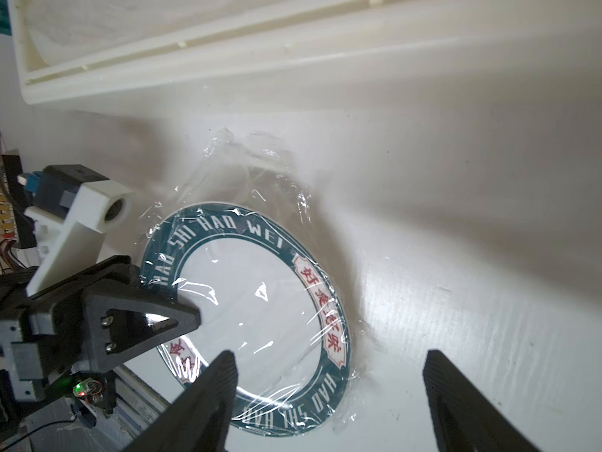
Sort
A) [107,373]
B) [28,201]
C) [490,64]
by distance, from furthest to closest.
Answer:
[107,373] > [28,201] > [490,64]

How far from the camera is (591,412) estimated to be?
0.358ft

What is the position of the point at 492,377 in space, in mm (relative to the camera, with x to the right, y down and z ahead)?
(104, 76, 128)

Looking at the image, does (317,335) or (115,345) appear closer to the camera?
(317,335)

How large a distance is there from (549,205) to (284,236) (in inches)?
5.35

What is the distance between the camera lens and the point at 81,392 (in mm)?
382

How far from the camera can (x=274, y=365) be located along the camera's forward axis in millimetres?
197

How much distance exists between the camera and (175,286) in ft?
0.732

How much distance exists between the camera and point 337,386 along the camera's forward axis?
0.165 metres

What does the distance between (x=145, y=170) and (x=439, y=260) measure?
251mm

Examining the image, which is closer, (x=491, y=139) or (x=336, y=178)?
(x=491, y=139)

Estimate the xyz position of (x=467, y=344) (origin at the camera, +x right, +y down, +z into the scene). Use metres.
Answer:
(0.092, 0.061, 0.132)

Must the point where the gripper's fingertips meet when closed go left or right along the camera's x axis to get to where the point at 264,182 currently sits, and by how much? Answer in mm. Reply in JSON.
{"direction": "left", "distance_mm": 34}

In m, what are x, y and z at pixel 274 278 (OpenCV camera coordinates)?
(-0.018, 0.034, 0.180)

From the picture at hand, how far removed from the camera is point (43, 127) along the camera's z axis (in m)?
0.329

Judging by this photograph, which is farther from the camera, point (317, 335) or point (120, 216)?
point (120, 216)

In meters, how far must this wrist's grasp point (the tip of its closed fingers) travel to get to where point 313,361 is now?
0.089

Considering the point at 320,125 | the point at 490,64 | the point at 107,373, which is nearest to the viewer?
the point at 490,64

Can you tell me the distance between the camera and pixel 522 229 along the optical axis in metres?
0.111

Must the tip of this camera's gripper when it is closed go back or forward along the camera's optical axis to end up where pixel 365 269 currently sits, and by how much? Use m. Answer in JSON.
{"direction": "forward", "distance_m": 0.058}

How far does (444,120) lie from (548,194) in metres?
0.056

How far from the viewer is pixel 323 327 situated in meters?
0.166

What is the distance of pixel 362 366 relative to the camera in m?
0.166

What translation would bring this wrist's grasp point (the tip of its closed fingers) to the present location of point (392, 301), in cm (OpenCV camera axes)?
(4.6, -0.7, 5.4)

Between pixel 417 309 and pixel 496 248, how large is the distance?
52 millimetres

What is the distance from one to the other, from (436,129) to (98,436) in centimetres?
60.2
